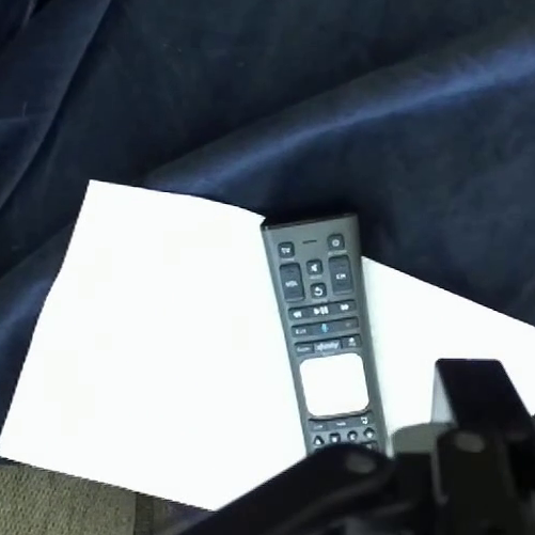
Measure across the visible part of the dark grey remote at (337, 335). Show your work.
Actual span ≈ 4.5 cm
Opposite edges: (287, 343), (369, 331)
Span in the image = √((369 - 287)² + (343 - 331)²) = 83 px
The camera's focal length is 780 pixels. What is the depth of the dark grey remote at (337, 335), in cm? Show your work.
Distance from the camera = focal length × actual span / span in the image = 780 × 4.5 / 83 = 42.3 cm
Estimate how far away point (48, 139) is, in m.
0.41
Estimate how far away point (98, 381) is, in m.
0.43
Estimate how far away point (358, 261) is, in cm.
41.6
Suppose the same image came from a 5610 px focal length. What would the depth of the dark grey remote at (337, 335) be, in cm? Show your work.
Distance from the camera = focal length × actual span / span in the image = 5610 × 4.5 / 83 = 304.2 cm
